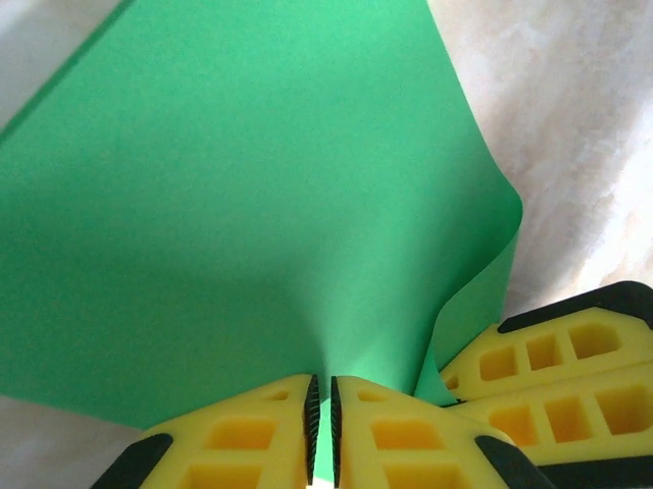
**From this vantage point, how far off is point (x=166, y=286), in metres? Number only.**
0.067

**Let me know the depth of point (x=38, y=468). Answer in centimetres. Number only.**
6.3

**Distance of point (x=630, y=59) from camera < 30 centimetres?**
Yes.

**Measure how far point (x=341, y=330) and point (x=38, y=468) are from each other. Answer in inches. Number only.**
2.4

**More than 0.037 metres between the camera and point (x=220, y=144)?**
Yes.

